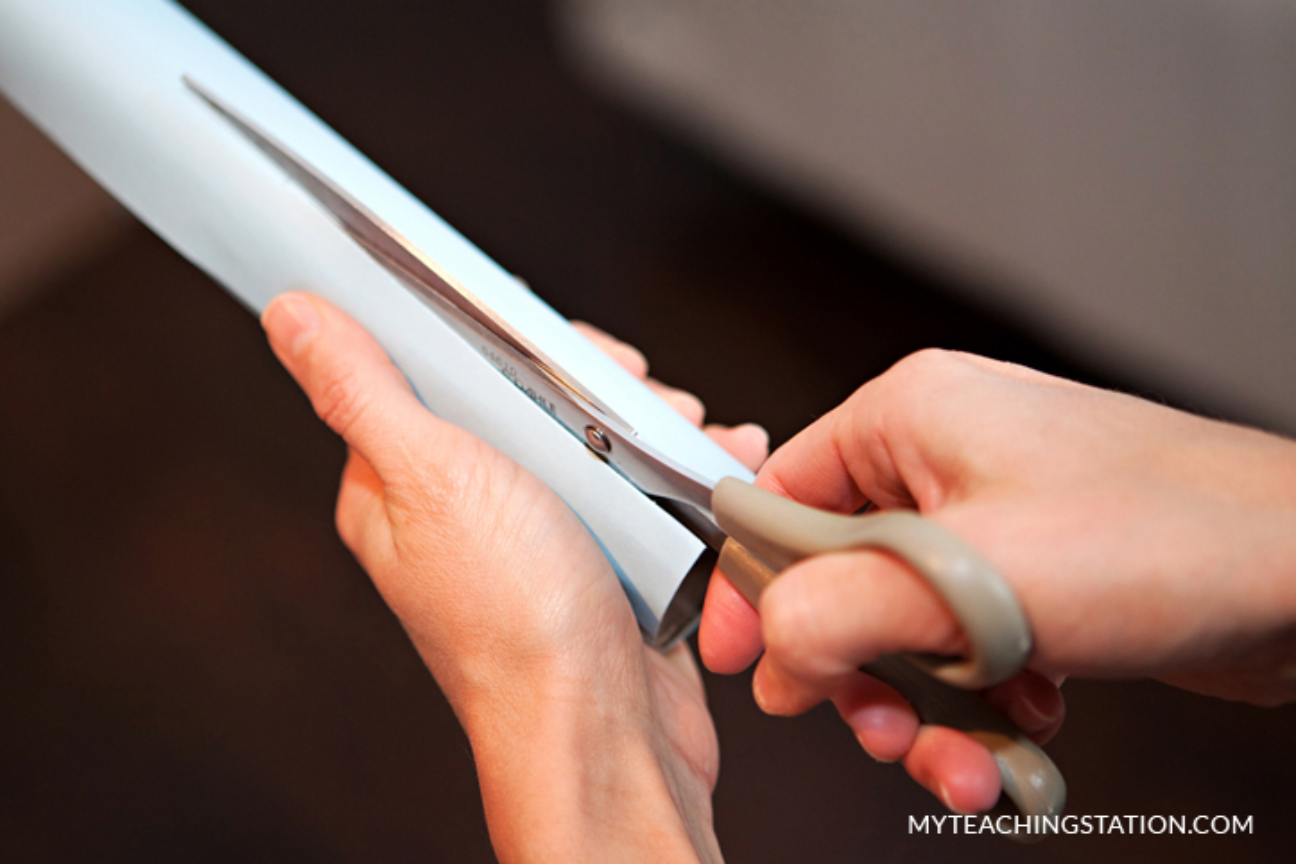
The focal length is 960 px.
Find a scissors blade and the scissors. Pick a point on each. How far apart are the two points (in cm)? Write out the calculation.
Scissors blade: pixel (495, 339), depth ≈ 20.7 cm
Scissors: pixel (744, 508), depth ≈ 16.9 cm
Offset across the image ≈ 6.0 cm
Depth offset = 20.7 - 16.9 = 3.8 cm
Straight-line distance = sqrt(offset across the image^2 + depth offset^2) = sqrt(6.0^2 + 3.8^2) = 7.1 cm
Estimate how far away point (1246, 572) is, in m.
0.147
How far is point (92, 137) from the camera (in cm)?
24.6
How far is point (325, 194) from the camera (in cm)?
22.1
